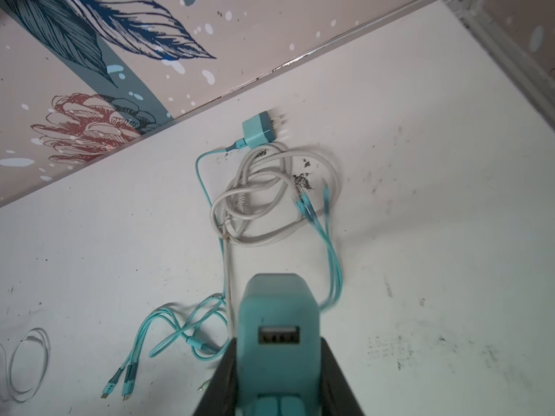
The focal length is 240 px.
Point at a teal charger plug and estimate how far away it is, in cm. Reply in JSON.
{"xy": [280, 347], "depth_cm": 7.2}
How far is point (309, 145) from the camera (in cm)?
36.1
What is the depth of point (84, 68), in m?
0.415
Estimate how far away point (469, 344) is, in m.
0.226
